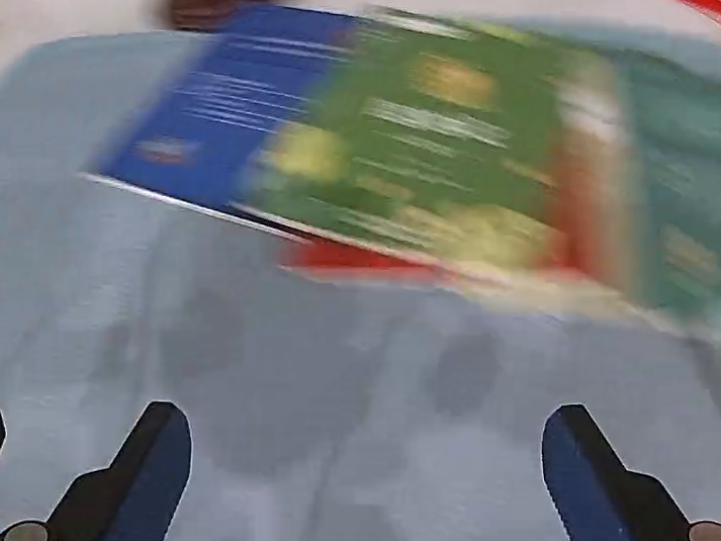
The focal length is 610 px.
If the photo were rotated 180 degrees, which side of the green book at (423,146) would the blue book at (193,150) be on, left or right?
right
Suppose each object is pasted where the other one was. Is the green book at (423,146) now to the left or right of the blue book at (193,150)?
left
